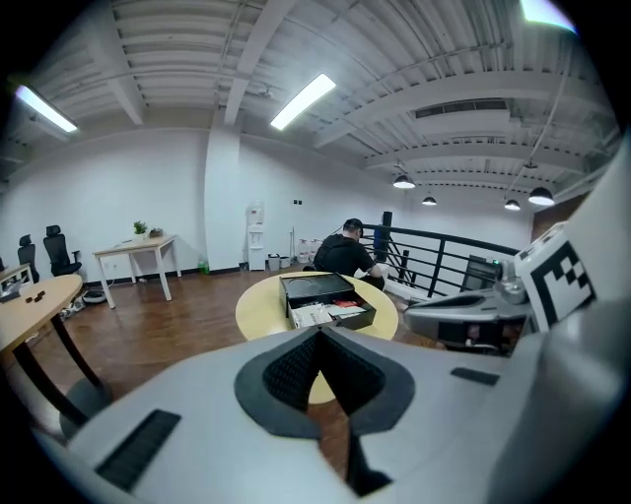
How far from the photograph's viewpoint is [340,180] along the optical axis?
3.65 metres

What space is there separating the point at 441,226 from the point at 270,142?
606.4 centimetres

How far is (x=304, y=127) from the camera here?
254.1cm

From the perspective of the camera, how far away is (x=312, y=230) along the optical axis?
3506 millimetres

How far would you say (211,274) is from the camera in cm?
229.6

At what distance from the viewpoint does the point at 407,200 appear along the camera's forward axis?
544.0 centimetres

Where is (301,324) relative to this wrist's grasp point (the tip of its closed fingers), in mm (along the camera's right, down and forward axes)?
(-47, 122, 235)

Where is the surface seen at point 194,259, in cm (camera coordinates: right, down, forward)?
(-217.6, 10.3, 221.1)

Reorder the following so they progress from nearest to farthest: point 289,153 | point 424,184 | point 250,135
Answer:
point 250,135 < point 289,153 < point 424,184

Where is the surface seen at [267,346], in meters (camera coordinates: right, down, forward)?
(-0.029, 0.054, 0.076)

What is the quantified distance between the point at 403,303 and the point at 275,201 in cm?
287.0

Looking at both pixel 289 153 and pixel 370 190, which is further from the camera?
pixel 370 190

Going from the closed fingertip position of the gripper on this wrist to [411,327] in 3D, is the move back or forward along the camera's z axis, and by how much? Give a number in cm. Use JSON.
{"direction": "forward", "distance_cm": 4.3}

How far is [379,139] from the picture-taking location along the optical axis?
2.71m

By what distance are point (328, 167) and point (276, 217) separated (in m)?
1.81

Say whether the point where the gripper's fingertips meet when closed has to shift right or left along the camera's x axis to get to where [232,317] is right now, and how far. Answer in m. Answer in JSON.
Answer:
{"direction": "left", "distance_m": 0.885}

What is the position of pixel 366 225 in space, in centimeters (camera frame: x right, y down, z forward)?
(84.5, -47.9, 247.3)

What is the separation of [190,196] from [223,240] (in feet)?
3.13

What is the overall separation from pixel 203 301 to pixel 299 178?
9.446ft

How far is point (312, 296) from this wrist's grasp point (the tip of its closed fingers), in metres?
0.34

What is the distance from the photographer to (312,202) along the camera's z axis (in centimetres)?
335.4

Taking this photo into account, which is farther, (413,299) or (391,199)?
(391,199)

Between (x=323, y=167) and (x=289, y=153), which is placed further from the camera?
(x=323, y=167)

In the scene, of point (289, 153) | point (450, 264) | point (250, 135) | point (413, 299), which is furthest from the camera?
point (450, 264)

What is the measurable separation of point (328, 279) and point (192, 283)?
239.0cm

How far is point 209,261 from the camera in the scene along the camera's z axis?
2246mm

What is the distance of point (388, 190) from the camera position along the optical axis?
4.92 metres
